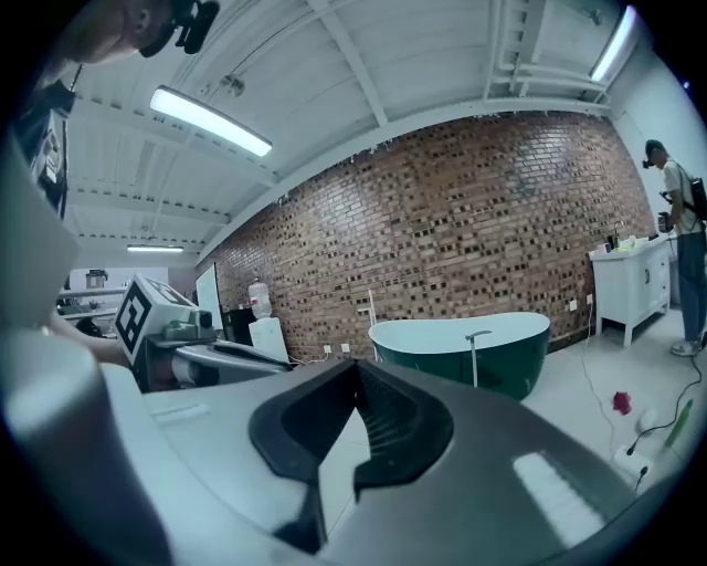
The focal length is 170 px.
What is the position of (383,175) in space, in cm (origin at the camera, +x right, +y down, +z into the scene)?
(25.4, -103.7, 149.8)

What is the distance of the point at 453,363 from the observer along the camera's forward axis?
0.74 meters

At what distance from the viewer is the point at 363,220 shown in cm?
159.6

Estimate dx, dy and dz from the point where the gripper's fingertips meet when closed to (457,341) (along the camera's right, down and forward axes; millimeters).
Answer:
(816, 447, 1094)

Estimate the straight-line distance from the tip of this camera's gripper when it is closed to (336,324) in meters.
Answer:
1.73

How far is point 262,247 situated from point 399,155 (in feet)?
6.87

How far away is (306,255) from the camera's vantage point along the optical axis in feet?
6.16

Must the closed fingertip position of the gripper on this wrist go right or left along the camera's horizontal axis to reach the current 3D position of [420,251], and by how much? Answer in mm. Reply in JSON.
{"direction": "right", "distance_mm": 551}

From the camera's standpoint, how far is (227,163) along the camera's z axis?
1.42 m

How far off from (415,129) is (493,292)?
1.75m

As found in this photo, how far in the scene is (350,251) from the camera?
5.457 ft

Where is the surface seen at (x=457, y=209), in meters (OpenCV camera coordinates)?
(0.860, -0.606, 1.263)

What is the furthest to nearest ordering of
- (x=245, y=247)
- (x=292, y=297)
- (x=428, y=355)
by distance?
(x=245, y=247), (x=292, y=297), (x=428, y=355)

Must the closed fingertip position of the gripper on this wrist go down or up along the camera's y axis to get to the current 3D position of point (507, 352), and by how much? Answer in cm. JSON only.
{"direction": "down", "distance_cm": 33.6}

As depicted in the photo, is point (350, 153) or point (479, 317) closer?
point (479, 317)

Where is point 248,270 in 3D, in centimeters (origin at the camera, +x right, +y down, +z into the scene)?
(-172.9, -14.6, 234.9)

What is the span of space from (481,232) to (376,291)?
42.13 inches

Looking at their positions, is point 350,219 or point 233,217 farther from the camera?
point 233,217

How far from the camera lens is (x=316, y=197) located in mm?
1806

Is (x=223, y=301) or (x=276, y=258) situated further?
(x=223, y=301)

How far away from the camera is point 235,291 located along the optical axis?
2531mm

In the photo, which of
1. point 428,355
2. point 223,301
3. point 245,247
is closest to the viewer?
point 428,355

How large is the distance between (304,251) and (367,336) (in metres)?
1.18

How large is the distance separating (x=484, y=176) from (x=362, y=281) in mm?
1509

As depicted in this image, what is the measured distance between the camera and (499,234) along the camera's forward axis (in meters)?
1.14

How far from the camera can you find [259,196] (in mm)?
2233

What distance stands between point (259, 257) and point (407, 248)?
2038 mm
